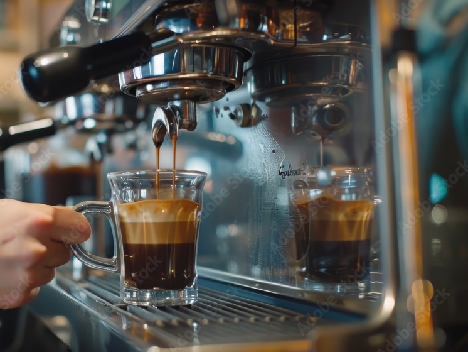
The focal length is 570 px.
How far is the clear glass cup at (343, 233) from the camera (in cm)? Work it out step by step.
Edges: (343, 167), (340, 286)
True span ≈ 10.1 cm
Span in the image = √((343 - 340)² + (286 - 167)²) = 119 px
Depth = focal length × true span / span in the image = 570 × 10.1 / 119 = 48.4 cm
